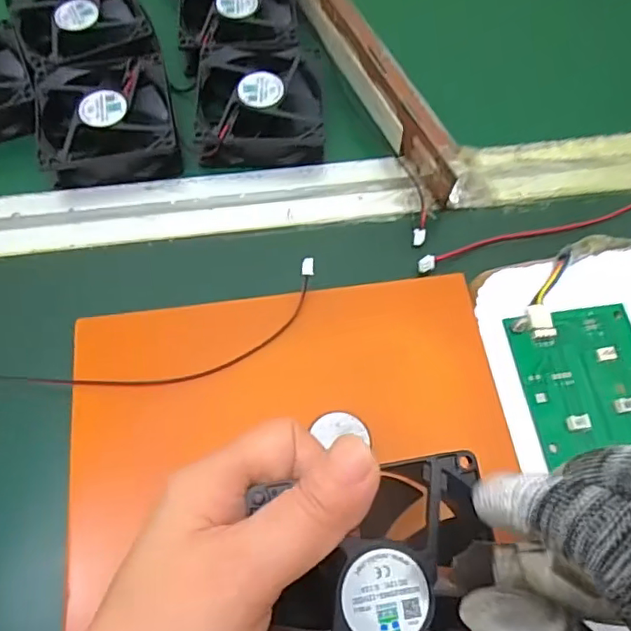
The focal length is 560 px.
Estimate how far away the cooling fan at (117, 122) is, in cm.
35.0
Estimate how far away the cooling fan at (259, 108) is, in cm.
35.7
